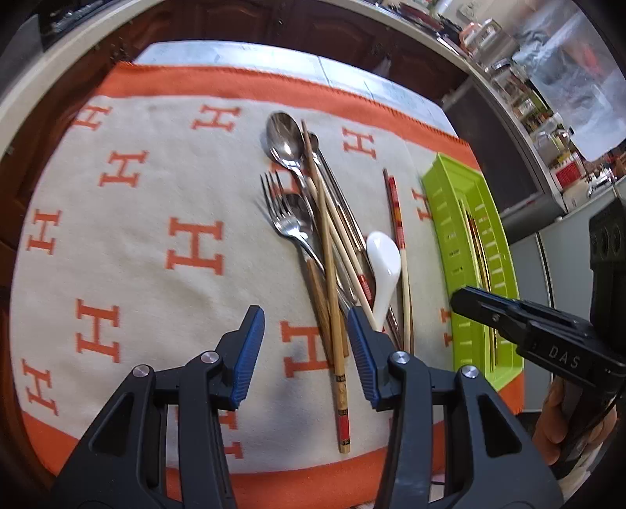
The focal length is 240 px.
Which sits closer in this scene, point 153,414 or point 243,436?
point 153,414

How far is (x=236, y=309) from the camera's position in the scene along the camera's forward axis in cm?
16.1

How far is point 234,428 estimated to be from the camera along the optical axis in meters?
0.128

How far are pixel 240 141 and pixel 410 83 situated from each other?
87.6 centimetres

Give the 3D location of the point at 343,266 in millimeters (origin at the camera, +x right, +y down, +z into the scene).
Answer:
(30, 17, 197)

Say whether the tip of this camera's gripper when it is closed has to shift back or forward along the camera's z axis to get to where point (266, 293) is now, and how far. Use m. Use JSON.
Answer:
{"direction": "forward", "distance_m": 0.042}

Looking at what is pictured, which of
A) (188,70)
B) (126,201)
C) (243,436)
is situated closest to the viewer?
(243,436)

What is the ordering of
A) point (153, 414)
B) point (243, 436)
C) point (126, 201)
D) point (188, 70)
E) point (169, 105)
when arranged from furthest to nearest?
1. point (188, 70)
2. point (169, 105)
3. point (126, 201)
4. point (243, 436)
5. point (153, 414)

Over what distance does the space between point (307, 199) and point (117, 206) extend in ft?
0.553

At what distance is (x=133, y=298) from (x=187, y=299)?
4.4 cm

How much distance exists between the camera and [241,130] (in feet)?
0.717

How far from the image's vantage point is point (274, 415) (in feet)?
0.460

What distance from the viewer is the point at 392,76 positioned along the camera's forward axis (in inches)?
27.53

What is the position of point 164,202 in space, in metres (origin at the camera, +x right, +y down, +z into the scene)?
(-0.116, -0.036, 0.170)

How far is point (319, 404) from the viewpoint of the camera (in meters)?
0.152

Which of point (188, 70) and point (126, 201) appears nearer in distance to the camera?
point (126, 201)

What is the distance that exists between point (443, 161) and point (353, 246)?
180mm

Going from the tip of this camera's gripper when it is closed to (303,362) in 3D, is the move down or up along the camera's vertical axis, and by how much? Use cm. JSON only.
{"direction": "down", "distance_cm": 5.0}

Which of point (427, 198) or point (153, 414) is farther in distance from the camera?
point (427, 198)

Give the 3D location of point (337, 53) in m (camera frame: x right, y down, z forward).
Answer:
(0.107, -0.661, 0.625)

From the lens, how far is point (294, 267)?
18.6 centimetres

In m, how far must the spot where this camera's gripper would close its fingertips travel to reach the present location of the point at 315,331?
0.052

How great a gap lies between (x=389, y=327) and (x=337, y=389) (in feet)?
0.236

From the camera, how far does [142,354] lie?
0.127m

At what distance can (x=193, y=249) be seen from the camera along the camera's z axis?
16.6 centimetres

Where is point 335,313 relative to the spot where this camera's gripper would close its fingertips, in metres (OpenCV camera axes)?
(0.021, 0.014, 0.038)

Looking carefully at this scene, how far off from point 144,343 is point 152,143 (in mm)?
180
